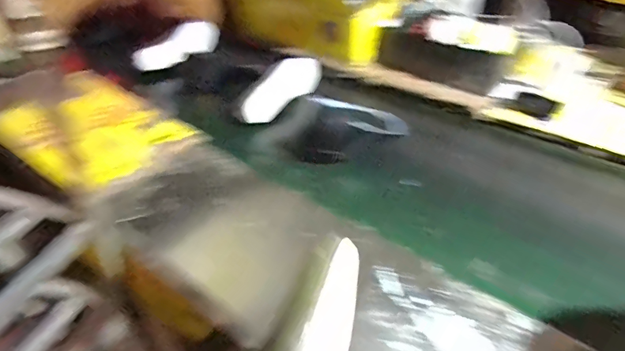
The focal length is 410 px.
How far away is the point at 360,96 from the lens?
1018 millimetres

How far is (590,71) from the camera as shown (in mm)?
914

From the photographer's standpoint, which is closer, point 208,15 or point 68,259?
point 68,259

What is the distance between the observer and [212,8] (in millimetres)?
1342

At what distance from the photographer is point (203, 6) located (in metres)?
1.305

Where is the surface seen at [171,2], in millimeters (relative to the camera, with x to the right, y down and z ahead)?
(-417, -515, 1207)

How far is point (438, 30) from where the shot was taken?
90.7cm

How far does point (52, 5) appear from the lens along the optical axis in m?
0.813

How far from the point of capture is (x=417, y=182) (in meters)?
0.778

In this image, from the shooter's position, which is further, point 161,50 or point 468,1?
point 468,1

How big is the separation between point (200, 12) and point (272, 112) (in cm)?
64.8

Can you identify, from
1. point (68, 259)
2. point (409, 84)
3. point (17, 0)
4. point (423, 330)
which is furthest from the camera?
point (409, 84)

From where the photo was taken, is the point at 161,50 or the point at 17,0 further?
the point at 161,50

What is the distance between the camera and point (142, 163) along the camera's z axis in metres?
0.688

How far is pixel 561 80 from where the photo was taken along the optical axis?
0.929 metres

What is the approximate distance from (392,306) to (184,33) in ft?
3.045

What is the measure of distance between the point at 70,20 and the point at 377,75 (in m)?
0.702

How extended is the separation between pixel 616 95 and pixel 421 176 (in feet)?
1.595

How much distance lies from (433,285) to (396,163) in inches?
11.82

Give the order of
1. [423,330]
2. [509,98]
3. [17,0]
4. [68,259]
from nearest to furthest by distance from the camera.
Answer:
[423,330] → [68,259] → [17,0] → [509,98]

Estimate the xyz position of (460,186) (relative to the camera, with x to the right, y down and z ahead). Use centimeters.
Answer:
(28.8, 2.1, 78.9)

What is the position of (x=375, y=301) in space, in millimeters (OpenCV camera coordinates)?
(77, 154, 503)

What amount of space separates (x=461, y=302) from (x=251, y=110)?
55.2 cm
